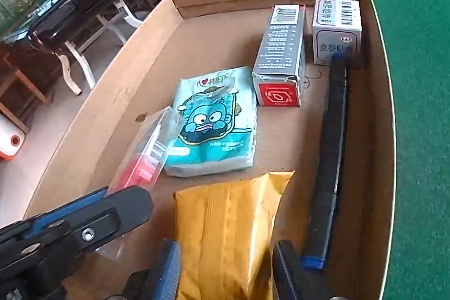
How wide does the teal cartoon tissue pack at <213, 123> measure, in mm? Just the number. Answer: 47
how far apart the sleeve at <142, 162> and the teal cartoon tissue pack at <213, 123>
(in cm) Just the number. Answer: 4.6
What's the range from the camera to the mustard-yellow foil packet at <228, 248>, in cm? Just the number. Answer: 11.6
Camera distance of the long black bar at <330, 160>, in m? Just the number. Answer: 0.142
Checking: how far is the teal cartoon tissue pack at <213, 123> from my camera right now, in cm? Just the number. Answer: 16.9
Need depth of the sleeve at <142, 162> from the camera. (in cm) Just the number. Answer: 15.4
